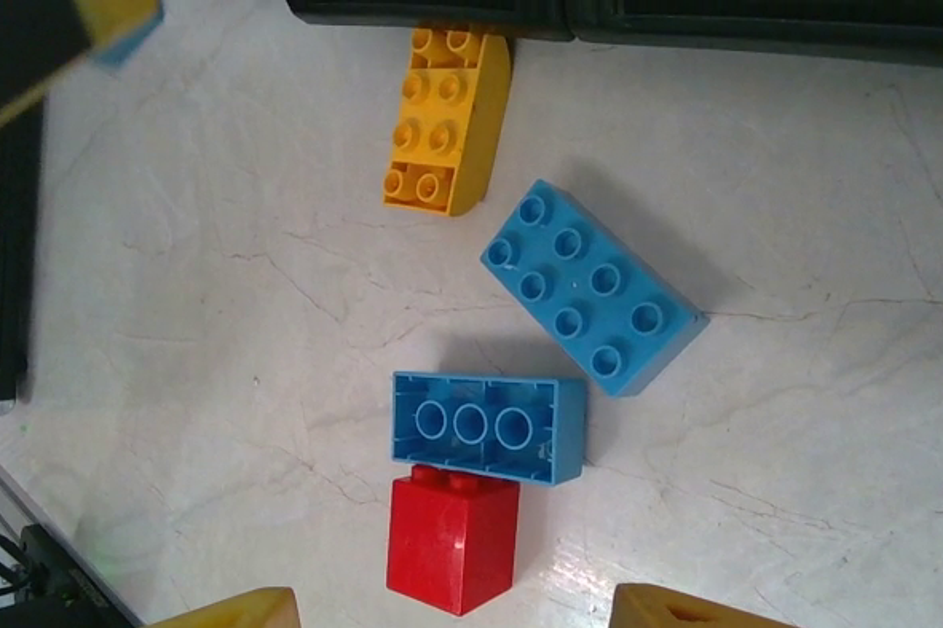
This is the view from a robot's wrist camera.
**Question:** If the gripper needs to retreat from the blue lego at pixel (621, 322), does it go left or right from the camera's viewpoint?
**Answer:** Left

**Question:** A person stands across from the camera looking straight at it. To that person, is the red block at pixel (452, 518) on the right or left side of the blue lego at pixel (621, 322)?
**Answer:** Right

